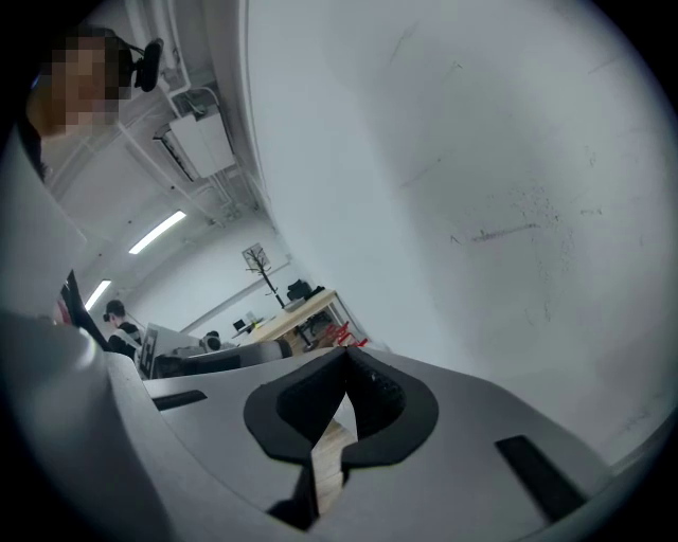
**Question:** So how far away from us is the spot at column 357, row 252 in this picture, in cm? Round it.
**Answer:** 55

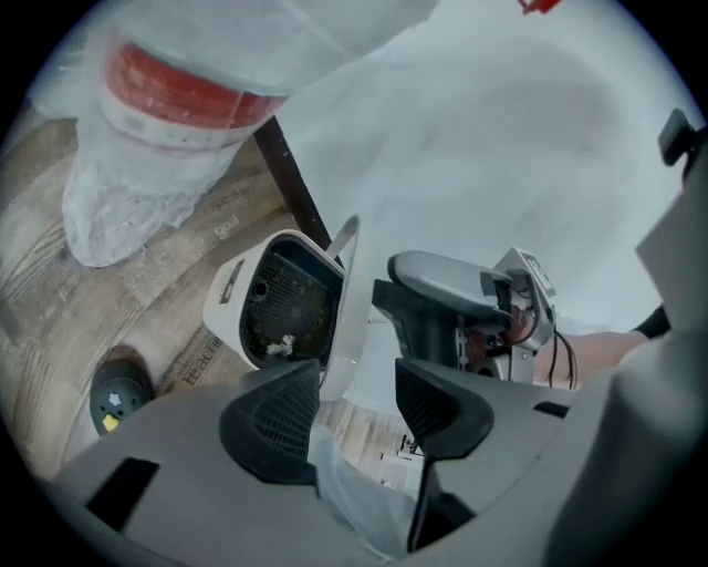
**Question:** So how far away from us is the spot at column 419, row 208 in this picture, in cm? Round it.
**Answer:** 34

